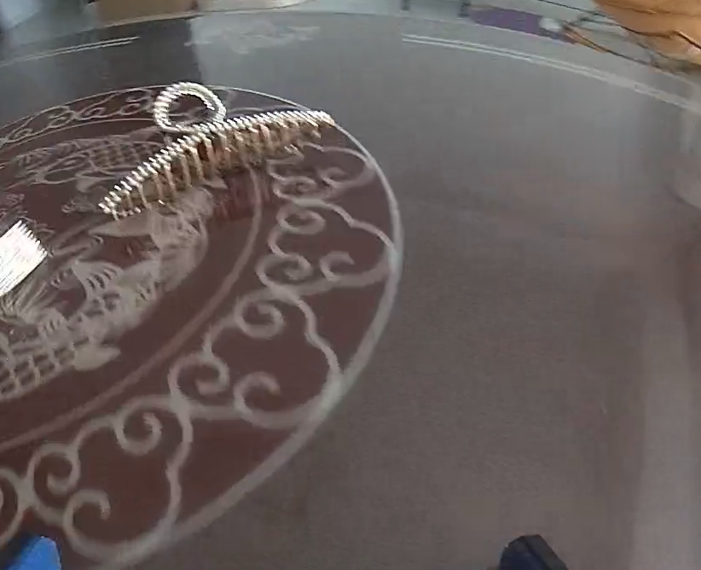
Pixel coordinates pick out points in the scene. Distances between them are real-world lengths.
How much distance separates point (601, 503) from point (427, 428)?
54mm

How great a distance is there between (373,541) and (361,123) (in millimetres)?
211

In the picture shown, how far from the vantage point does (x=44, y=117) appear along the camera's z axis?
0.32 metres

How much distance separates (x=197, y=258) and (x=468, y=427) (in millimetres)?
116

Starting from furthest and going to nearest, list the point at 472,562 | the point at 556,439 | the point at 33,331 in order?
1. the point at 33,331
2. the point at 556,439
3. the point at 472,562

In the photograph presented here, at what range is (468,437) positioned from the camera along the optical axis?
0.14m

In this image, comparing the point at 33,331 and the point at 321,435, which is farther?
the point at 33,331

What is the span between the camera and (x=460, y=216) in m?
0.21

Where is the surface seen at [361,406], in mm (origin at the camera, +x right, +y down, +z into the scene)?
(3, 34, 145)

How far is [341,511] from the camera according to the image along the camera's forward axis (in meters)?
0.12

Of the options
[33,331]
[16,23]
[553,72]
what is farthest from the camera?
[16,23]

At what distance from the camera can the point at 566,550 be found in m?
0.11

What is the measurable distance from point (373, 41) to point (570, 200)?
0.735 ft

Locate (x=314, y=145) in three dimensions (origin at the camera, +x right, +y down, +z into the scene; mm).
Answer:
(-16, -69, 251)

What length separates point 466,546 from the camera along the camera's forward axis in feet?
0.38

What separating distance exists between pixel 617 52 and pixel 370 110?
2.04m

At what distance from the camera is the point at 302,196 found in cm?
22.0

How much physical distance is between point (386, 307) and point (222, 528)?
87 millimetres

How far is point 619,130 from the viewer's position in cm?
27.6

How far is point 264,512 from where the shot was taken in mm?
122

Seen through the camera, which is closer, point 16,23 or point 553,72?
point 553,72

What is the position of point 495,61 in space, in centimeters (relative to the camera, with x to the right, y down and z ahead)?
(10.6, -16.2, 34.3)

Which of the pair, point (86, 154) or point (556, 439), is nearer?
point (556, 439)
